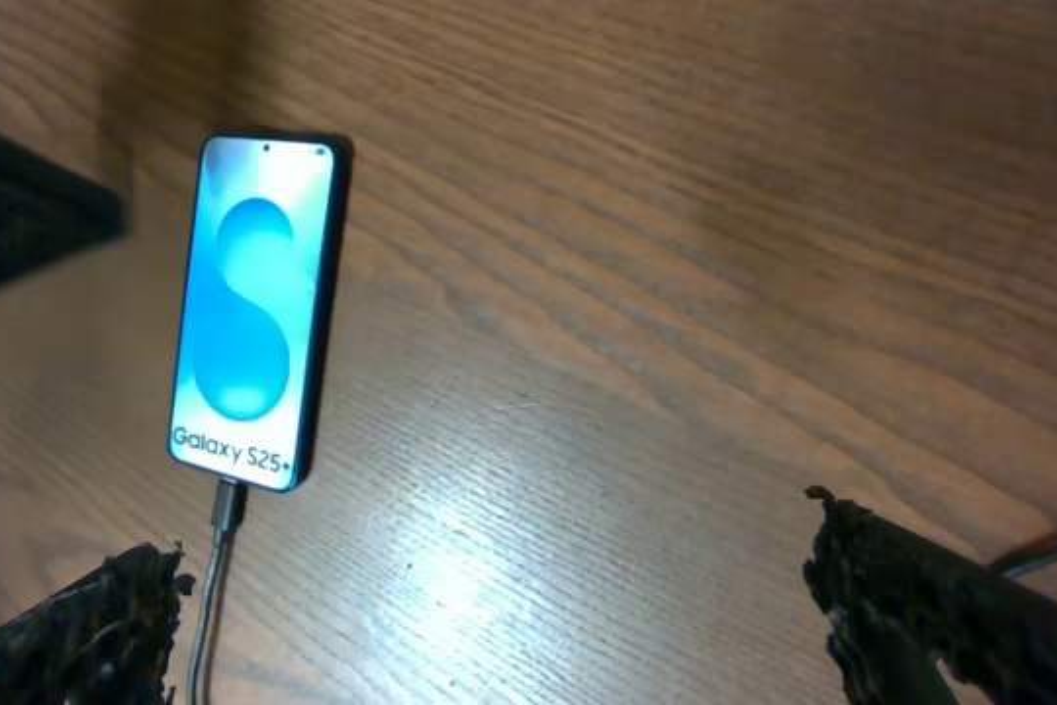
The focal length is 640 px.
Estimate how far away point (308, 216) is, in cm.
27.7
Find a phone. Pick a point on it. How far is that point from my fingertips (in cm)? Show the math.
Where the fingertips would meet: at (469, 582), depth ≈ 9.5 cm
Phone: at (275, 175), depth ≈ 28.2 cm
Ahead = object depth − fingertip depth = 28.2 − 9.5 = 18.7 cm
Right of the fingertips ≈ -8.7 cm
Down from the fingertips ≈ -11.2 cm
Distance = √(ahead² + right² + down²) = √(18.7² + (-8.7)² + (-11.2)²) = 23.5 cm
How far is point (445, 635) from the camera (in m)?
0.275
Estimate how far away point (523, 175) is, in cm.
25.6
